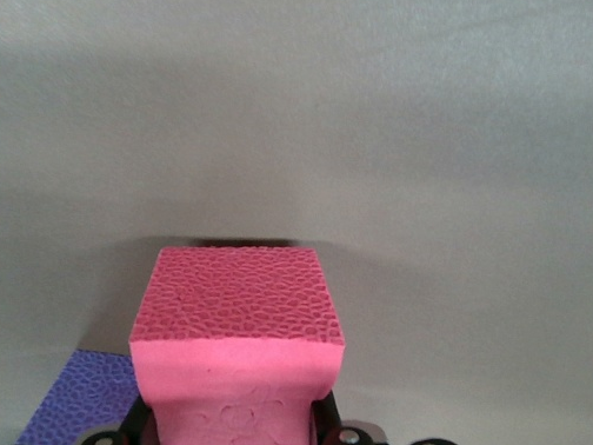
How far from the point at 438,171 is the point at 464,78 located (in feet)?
0.119

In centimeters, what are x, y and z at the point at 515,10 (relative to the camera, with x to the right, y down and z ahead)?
(7.9, -7.7, 17.0)

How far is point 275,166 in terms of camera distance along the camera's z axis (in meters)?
0.182

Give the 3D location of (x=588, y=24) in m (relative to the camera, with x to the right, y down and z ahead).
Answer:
(0.107, -0.072, 0.174)

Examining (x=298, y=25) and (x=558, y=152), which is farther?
(x=558, y=152)

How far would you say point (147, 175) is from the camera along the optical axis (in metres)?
0.180

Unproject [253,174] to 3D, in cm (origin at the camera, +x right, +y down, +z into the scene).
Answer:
(-1.7, -1.9, 18.2)

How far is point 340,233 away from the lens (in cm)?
19.3

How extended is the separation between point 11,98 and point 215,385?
13.3 cm

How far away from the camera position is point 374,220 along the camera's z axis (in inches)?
7.59

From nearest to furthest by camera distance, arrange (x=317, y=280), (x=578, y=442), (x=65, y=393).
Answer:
(x=317, y=280)
(x=65, y=393)
(x=578, y=442)

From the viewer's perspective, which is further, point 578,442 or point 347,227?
point 578,442

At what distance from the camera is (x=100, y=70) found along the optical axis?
16.6 centimetres

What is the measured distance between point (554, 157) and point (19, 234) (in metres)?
0.223

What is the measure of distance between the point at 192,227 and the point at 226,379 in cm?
7.9

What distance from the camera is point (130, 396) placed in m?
0.178

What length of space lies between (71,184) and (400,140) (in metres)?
0.133

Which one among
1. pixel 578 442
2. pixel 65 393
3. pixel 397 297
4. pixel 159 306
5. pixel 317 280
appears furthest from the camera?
pixel 578 442

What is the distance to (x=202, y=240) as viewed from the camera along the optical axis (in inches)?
7.48

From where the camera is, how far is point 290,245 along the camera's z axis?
19.4 centimetres

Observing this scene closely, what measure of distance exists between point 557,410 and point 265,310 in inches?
7.28

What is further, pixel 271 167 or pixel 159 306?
pixel 271 167

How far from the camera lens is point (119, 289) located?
0.642ft
